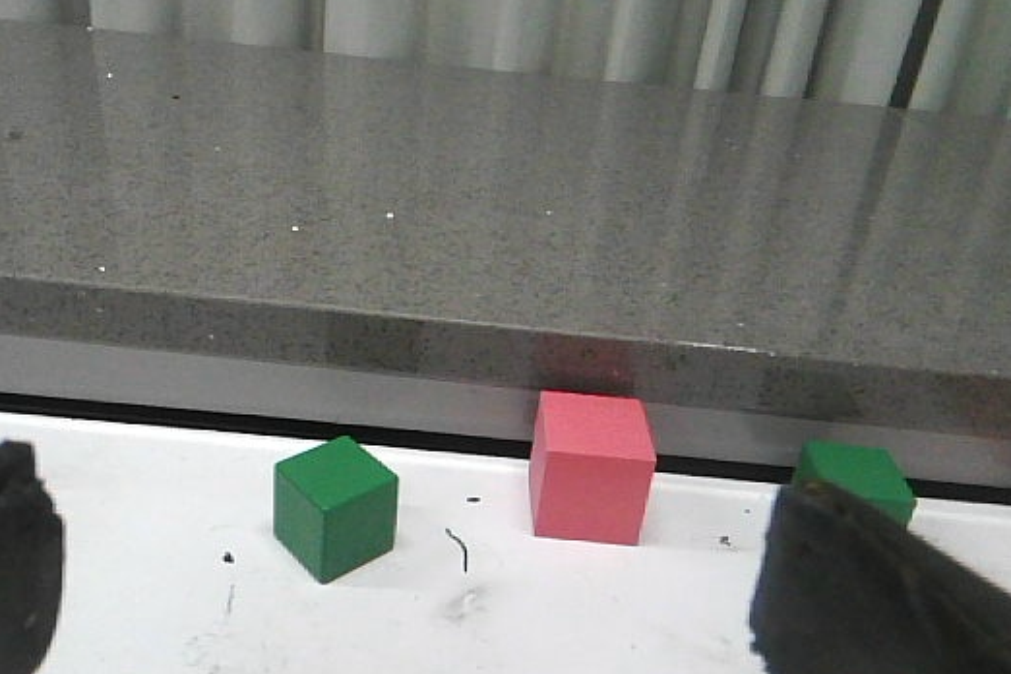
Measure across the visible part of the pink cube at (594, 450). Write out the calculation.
Physical span ≈ 8.1 cm
Edges: (585, 538), (600, 396)
Span in the image = √((600 − 585)² + (538 − 396)²) = 143 px
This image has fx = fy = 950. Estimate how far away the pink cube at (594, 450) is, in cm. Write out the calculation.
Distance from the camera = focal length × physical span ÷ span in the image = 950 × 8.1 ÷ 143 = 53.8 cm
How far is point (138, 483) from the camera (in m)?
0.55
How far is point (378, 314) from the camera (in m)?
0.56
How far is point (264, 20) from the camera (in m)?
1.10
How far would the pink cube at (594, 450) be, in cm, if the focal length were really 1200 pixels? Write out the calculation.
Distance from the camera = focal length × physical span ÷ span in the image = 1200 × 8.1 ÷ 143 = 68.0 cm
